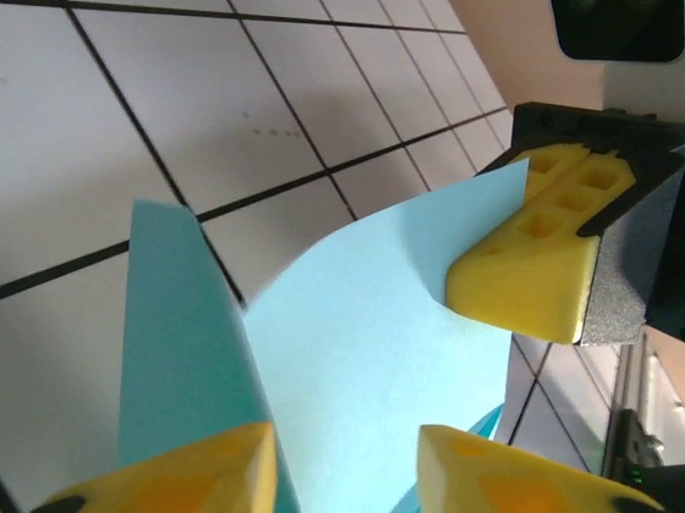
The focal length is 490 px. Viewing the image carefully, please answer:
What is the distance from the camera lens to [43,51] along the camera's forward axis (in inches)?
7.01

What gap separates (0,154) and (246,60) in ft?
0.469

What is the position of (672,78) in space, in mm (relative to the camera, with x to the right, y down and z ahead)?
(103, -56, 153)

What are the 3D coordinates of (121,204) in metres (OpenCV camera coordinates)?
(-0.081, -0.019, 0.176)

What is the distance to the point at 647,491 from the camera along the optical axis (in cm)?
35.5

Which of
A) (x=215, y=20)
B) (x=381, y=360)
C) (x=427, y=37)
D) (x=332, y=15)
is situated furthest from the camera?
(x=427, y=37)

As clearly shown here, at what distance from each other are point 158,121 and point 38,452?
133mm

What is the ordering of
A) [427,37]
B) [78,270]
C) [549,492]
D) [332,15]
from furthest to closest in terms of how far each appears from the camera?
[427,37], [332,15], [78,270], [549,492]

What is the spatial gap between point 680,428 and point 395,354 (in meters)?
0.643

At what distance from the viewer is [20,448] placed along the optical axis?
12.6 centimetres

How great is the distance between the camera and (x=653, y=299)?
16.1 cm

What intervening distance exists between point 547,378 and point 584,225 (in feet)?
0.930

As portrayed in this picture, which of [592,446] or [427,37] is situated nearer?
[592,446]

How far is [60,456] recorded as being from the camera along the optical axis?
13.2 centimetres

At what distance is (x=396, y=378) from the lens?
5.19 inches

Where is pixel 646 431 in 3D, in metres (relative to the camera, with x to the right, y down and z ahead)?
(0.302, 0.174, 0.473)

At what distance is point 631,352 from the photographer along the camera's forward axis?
562 mm

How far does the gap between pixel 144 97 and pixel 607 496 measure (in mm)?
208

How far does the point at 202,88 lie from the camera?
0.230 meters

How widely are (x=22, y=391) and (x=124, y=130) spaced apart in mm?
105

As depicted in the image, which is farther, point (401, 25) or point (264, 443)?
point (401, 25)

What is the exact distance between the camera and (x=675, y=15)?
0.137 metres

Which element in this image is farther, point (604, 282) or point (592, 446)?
point (592, 446)
